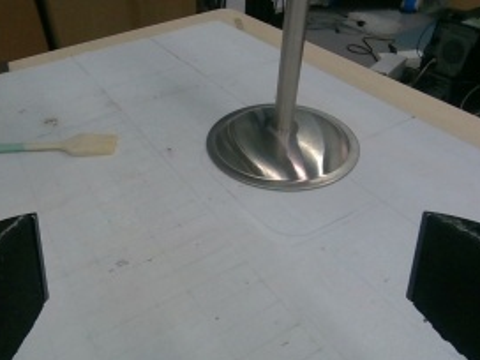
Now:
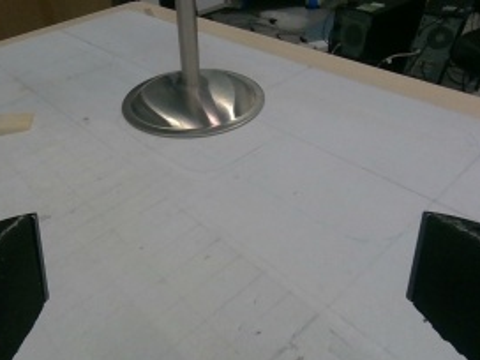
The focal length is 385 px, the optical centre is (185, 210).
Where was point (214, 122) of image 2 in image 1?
[301, 176]
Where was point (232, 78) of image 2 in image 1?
[325, 123]
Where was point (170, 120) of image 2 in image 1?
[255, 166]
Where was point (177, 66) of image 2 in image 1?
[269, 100]
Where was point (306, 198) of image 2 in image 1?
[398, 289]
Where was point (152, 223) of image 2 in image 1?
[230, 290]
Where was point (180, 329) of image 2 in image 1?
out of view
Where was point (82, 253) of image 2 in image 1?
[156, 312]
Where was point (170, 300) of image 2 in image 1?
out of view
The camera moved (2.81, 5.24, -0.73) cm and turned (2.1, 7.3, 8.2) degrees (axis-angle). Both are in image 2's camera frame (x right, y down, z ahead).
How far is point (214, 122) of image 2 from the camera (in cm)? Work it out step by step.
Match in image 1: (301, 176)
Lens distortion: small
Without the rotation = (301, 176) rotated by (-2.1, -7.3, -8.2) degrees = (244, 179)
Disparity in y = 179 − 122 = 57 px
Pixels from centre = 179 − 210 = -31 px
Depth = (focal length × move down − pixels from centre × move ahead) / disparity = (385 × 5.24 − (-31) × (-0.73)) / 57 = (2017.4 − 22.63) / 57 = 1994.77 / 57 = 35.0 cm
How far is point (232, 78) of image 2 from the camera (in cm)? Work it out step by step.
Match in image 1: (325, 123)
Lens distortion: small
Without the rotation = (325, 123) rotated by (-2.1, -7.3, -8.2) degrees = (259, 126)
Disparity in y = 126 − 78 = 48 px
Pixels from centre = 126 − 210 = -84 px
Depth = (focal length × move down − pixels from centre × move ahead) / disparity = (385 × 5.24 − (-84) × (-0.73)) / 48 = (2017.4 − 61.32) / 48 = 1956.08 / 48 = 40.8 cm
